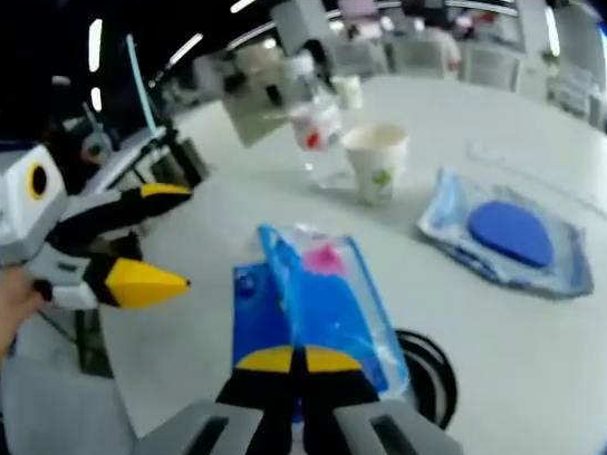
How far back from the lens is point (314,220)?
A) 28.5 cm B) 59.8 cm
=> A) 28.5 cm
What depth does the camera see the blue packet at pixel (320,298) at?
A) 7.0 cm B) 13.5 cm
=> B) 13.5 cm
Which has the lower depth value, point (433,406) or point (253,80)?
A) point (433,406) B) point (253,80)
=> A) point (433,406)
